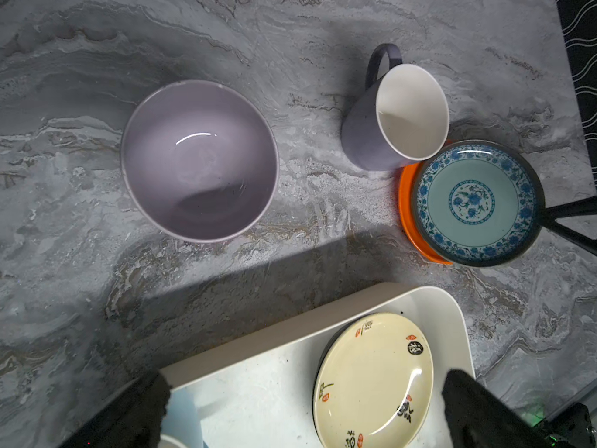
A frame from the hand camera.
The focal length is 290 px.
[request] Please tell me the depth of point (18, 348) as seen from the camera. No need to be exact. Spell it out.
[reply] Two hundred fifty-four millimetres
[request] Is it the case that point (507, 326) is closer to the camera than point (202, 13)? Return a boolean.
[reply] False
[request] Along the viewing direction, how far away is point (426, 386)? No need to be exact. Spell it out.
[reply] Three hundred forty-one millimetres
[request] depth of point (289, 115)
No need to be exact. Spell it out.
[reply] Three hundred thirty-two millimetres
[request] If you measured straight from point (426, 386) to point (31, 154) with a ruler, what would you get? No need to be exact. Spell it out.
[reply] Four hundred fifty-four millimetres
